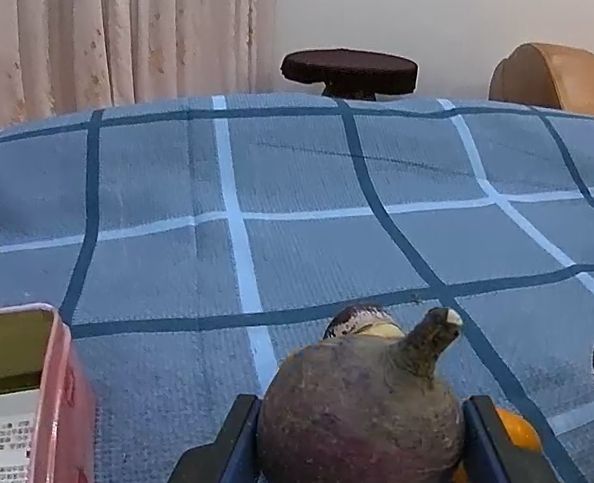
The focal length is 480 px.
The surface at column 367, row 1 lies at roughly 233.5 cm from the camera.
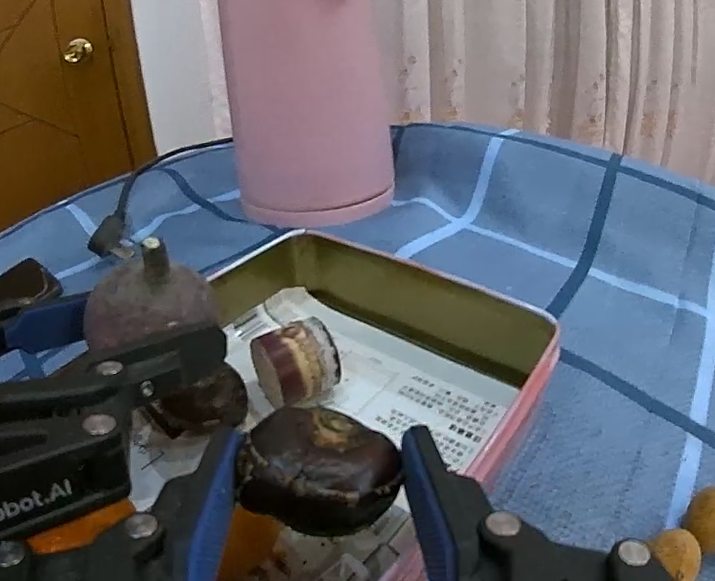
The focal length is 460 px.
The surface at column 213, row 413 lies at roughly 17.3 cm from the camera.
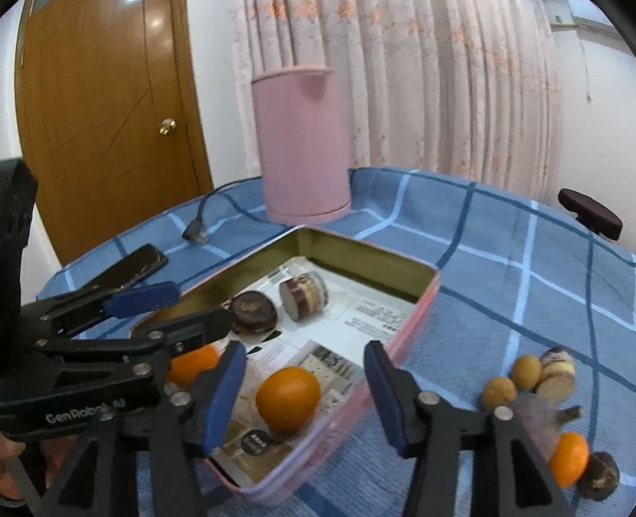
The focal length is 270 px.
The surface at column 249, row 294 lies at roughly 21.5 cm from the camera.
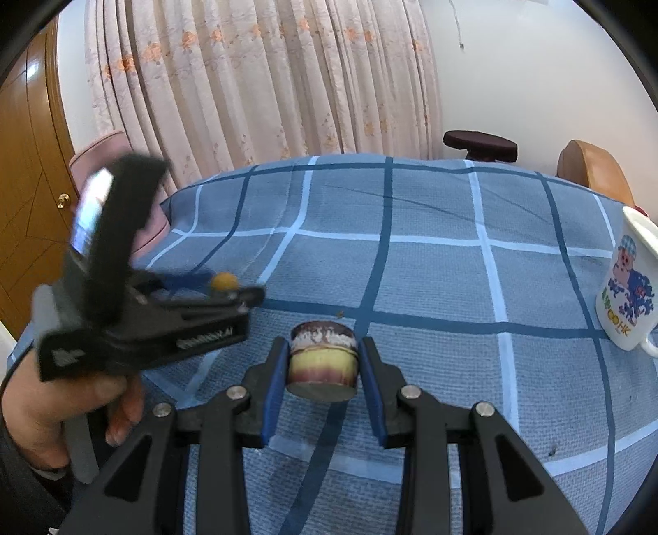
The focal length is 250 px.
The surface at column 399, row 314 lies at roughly 17.7 cm from the camera.
